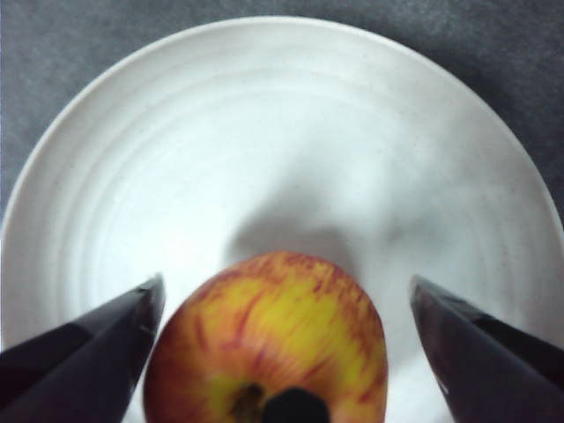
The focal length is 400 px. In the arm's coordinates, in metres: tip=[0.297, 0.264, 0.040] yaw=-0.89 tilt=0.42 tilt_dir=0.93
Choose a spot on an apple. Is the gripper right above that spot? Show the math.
Apple: at (272, 345)
Where the gripper would land: (288, 287)
Gap right in the picture: about 0.001 m
Gap up in the picture: about -0.007 m
Picture right, in the arm's axes = (cos(yaw), sin(yaw)) = (cos(-0.89), sin(-0.89)) = (0.629, -0.777)
Picture up, in the arm's axes = (-sin(yaw), cos(yaw)) = (0.777, 0.629)
Move = gap right * picture right + gap up * picture up = 0.001 * (0.629, -0.777) + (-0.007) * (0.777, 0.629) = (-0.005, -0.005) m
New position = tip + move = (0.297, 0.264) + (-0.005, -0.005) = (0.292, 0.259) m
Length of the move = sqrt((-0.005)^2 + (-0.005)^2) = 0.007 m
Lined up (within 0.02 m)? 0.007 < 0.02, so yes
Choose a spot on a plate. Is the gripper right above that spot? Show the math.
Plate: at (282, 159)
Where the gripper would land: (288, 287)
Gap right in the picture: about -0.006 m
Gap up in the picture: about 0.047 m
Picture right, in the arm's axes = (cos(yaw), sin(yaw)) = (cos(-0.89), sin(-0.89)) = (0.629, -0.777)
Picture up, in the arm's axes = (-sin(yaw), cos(yaw)) = (0.777, 0.629)
Move = gap right * picture right + gap up * picture up = -0.006 * (0.629, -0.777) + 0.047 * (0.777, 0.629) = (0.033, 0.034) m
New position = tip + move = (0.297, 0.264) + (0.033, 0.034) = (0.330, 0.298) m
Length of the move = sqrt(0.033^2 + 0.034^2) = 0.047 m
Lined up (within 0.02 m)? 0.047 >= 0.02, so no
